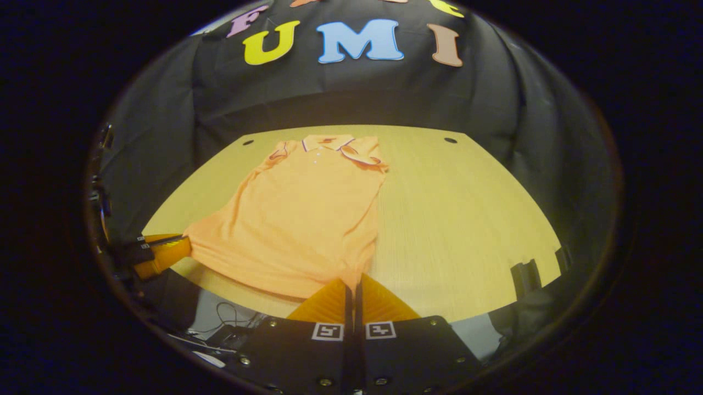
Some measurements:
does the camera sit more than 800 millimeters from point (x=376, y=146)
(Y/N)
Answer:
N
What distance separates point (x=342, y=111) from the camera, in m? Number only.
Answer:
0.653
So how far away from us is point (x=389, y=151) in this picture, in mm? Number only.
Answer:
466
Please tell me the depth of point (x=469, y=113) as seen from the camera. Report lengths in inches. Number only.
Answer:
22.9
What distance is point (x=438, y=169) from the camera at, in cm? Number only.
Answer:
39.0
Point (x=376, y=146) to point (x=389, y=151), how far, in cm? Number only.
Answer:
4.3
